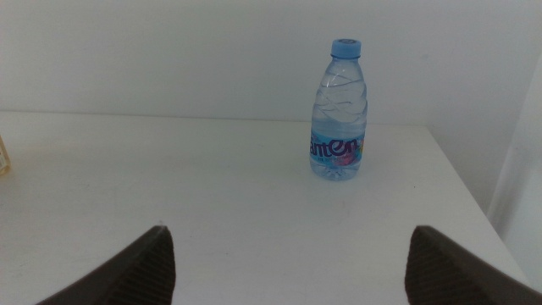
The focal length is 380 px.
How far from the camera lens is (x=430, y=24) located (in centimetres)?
55.4

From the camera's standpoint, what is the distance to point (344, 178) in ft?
1.553

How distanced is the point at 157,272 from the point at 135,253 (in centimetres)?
1.0

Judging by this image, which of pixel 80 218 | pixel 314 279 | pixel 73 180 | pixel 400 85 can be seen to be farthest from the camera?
pixel 400 85

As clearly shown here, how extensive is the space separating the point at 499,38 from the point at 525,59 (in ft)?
0.175

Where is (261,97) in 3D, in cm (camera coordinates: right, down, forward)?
(-1.6, -9.0, 63.1)

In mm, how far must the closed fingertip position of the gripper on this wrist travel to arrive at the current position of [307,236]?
273

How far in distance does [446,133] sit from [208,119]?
393 millimetres

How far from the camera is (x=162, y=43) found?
60.2 cm

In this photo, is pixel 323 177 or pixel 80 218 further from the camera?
pixel 323 177

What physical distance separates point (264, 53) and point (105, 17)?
0.249 meters

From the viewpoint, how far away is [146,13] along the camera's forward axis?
581mm

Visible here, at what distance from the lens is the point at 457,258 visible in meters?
0.093

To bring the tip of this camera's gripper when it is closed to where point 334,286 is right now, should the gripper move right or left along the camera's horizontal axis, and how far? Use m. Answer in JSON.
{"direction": "right", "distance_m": 0.047}

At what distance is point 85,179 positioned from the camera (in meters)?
0.467

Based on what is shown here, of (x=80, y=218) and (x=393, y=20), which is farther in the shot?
(x=393, y=20)

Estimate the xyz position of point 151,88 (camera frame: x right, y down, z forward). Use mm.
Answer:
(-200, -106, 641)

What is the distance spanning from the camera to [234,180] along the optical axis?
0.474 meters

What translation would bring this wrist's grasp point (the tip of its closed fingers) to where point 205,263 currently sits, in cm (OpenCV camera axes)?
(-6.7, 7.0, 23.3)

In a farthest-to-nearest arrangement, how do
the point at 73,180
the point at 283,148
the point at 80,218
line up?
the point at 283,148, the point at 73,180, the point at 80,218

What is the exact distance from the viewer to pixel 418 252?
110 mm

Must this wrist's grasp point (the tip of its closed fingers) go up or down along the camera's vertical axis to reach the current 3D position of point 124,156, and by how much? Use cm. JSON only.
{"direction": "up", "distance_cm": 2.5}

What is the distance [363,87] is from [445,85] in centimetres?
23.1

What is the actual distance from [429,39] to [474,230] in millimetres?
301

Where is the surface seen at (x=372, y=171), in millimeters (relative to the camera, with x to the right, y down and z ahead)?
(131, 26, 500)

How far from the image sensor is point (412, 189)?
46.3 centimetres
